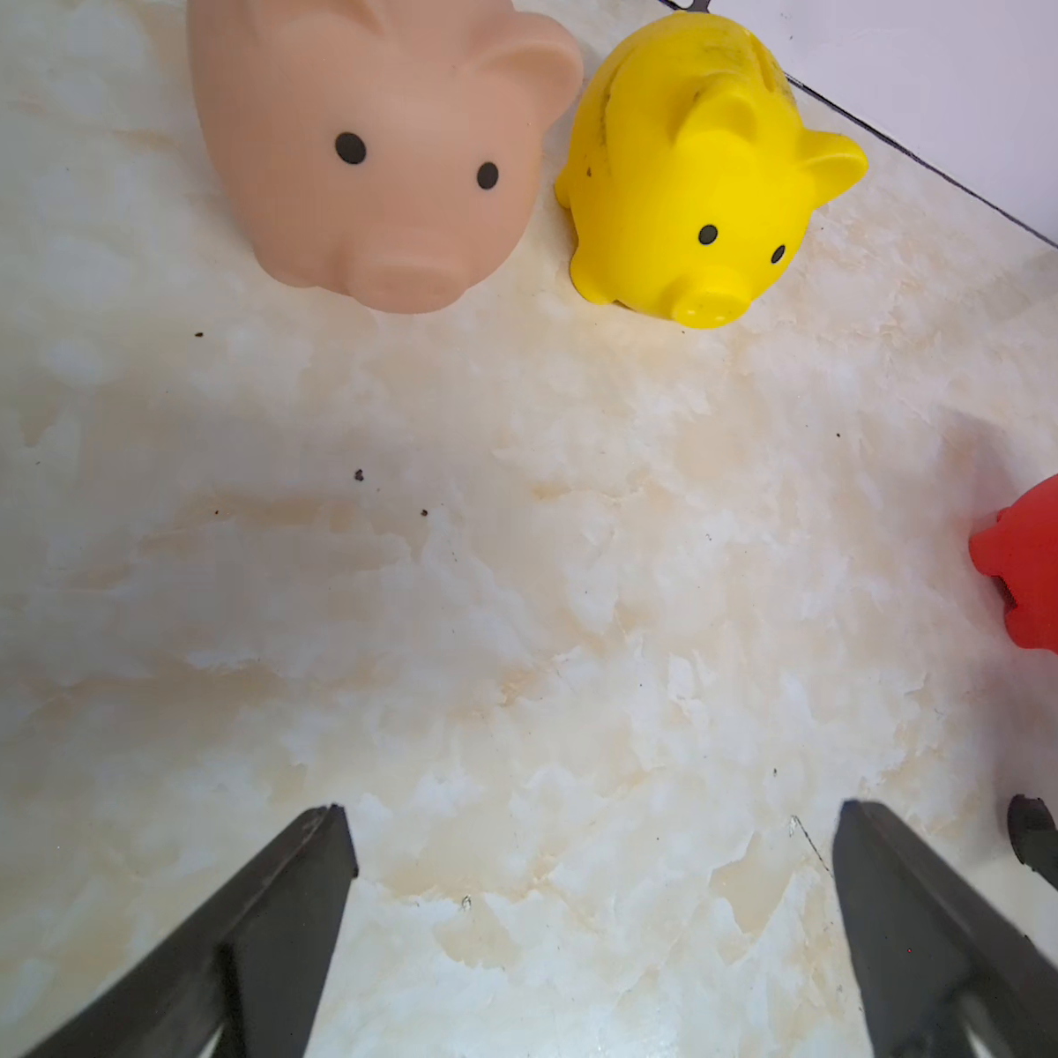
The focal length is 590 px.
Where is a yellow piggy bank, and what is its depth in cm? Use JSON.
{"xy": [696, 178], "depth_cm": 21.5}
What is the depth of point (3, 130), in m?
0.187
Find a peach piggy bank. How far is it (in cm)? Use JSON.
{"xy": [379, 112], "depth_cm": 14.8}
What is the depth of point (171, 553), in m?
0.176
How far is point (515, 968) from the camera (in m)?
0.188
